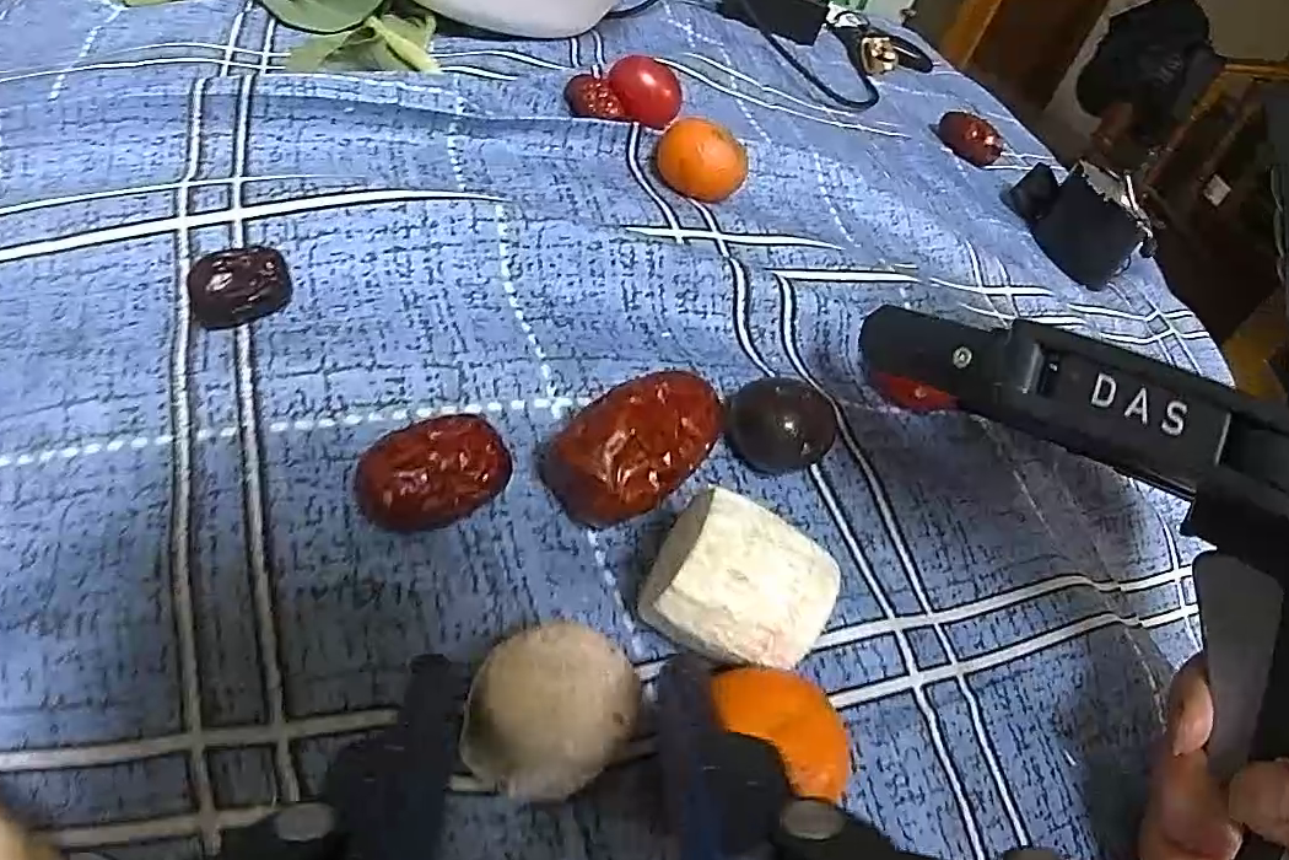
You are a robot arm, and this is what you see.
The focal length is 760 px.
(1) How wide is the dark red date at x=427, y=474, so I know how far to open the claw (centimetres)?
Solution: About 2.1cm.
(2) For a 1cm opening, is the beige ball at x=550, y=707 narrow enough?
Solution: No.
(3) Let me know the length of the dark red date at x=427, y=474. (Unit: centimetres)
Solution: About 3.2cm.
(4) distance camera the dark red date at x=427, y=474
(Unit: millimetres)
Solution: About 145mm.
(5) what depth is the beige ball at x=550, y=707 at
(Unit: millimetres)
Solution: About 117mm.
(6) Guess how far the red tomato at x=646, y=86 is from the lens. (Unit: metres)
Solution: About 0.267m.
